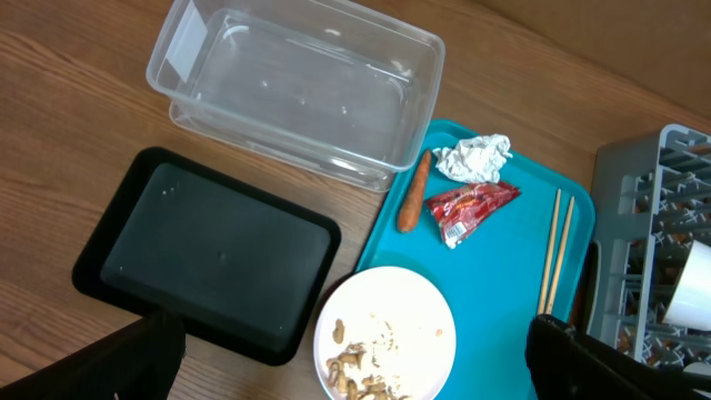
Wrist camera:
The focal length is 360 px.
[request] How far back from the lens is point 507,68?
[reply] Roughly 0.582 m from the viewpoint.
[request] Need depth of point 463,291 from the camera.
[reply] 0.502 m.
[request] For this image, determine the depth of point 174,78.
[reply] 0.440 m.
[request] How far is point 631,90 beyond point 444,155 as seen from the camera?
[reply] 0.122 m farther.
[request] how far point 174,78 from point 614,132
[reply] That's roughly 0.670 m.
